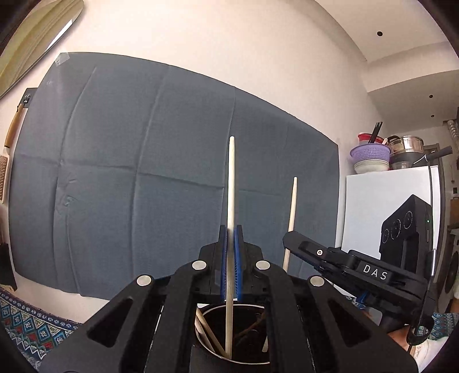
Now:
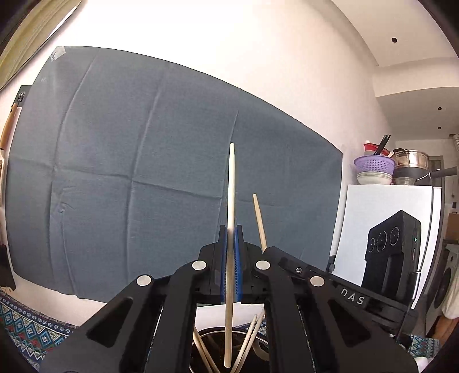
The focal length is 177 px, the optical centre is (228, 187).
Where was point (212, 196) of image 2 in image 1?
[215, 186]
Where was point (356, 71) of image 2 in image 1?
[345, 68]
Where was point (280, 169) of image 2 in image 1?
[278, 160]
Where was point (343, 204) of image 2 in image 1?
[343, 195]
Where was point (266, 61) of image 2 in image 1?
[258, 61]
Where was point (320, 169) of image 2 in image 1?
[318, 161]
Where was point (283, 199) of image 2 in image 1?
[284, 189]
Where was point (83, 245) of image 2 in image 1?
[88, 239]
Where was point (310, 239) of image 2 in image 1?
[314, 230]
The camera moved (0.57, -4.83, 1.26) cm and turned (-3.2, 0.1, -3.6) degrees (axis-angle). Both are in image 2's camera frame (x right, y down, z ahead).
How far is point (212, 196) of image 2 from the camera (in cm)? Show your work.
Same point in image 1: (215, 186)
Lens distortion: small
With the camera's turn undone = (215, 186) rotated by (3.2, -0.1, 3.6) degrees = (215, 175)
Disparity in y = 175 − 196 = -21 px
Pixels from centre = 175 − 187 = -12 px
Depth = (focal length × move down − pixels from centre × move ahead) ÷ disparity = (177 × (-4.83) − (-12) × 1.26) ÷ (-21) = (-854.91 − (-15.12)) ÷ (-21) = -839.79 ÷ (-21) = 40.0 cm
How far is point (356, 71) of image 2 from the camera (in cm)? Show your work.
Same point in image 1: (345, 68)
Lens distortion: too large to triangulate
Depth by eye ≈ 93.4 cm
